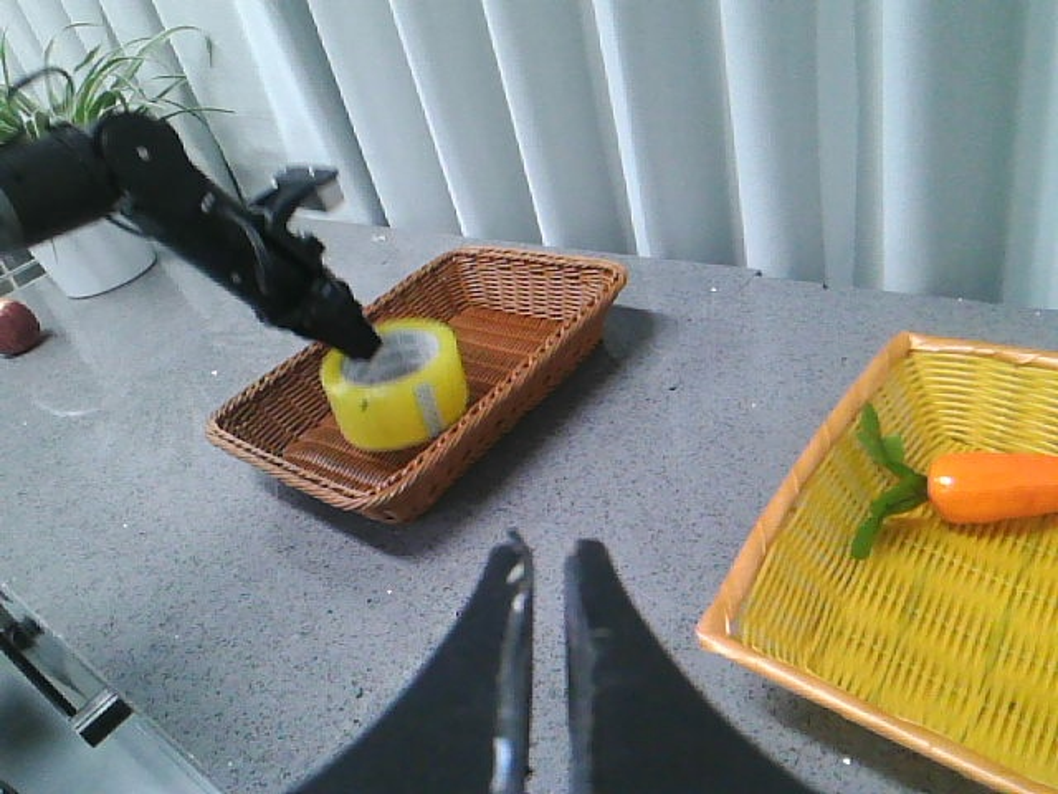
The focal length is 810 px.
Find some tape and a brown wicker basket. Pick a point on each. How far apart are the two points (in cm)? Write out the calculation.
Tape: at (394, 401), depth: about 61.8 cm
Brown wicker basket: at (523, 310), depth: about 81.0 cm
Offset in the image plane: about 12.9 cm
Depth offset = 81.0 - 61.8 = 19.2 cm
Total distance = sqrt(offset in the image plane^2 + depth offset^2) = sqrt(12.9^2 + 19.2^2) = 23.1 cm
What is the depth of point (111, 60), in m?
1.159
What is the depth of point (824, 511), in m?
0.467
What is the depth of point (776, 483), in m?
0.560
